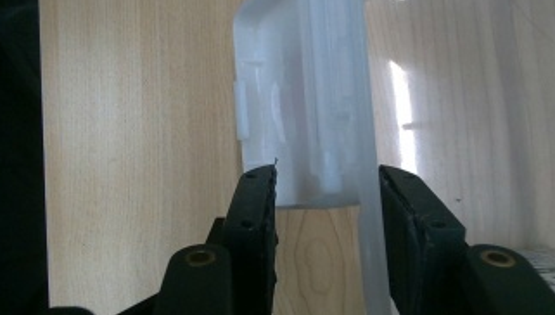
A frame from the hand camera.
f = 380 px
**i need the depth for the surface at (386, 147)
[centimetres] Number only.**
17.1

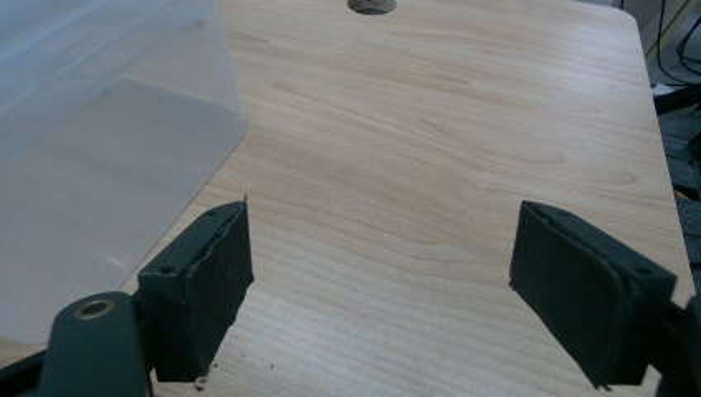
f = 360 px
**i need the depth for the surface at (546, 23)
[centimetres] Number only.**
34.2

